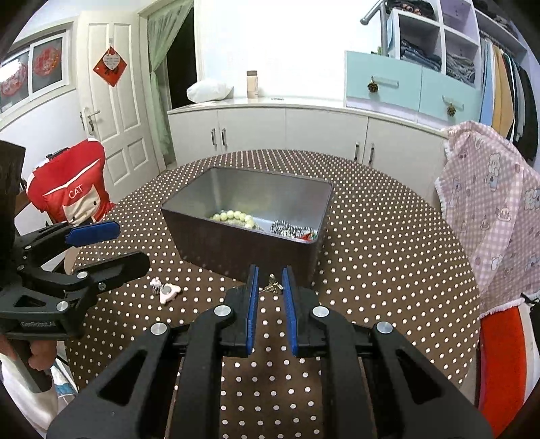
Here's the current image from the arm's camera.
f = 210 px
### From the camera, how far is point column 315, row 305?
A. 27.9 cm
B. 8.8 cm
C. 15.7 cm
B.

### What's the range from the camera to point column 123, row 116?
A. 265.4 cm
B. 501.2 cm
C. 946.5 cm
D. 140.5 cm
D.

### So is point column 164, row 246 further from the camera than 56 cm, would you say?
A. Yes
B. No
B.

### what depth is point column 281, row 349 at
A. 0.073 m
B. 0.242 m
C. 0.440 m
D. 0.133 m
D.

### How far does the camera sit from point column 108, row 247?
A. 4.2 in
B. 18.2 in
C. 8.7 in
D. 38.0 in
C.

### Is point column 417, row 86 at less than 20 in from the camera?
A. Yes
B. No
B.

